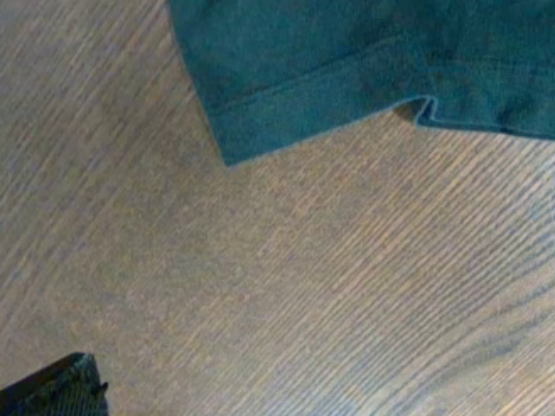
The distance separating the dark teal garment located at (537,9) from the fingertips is 16 cm.
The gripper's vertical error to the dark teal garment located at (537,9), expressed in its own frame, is 5 cm up.
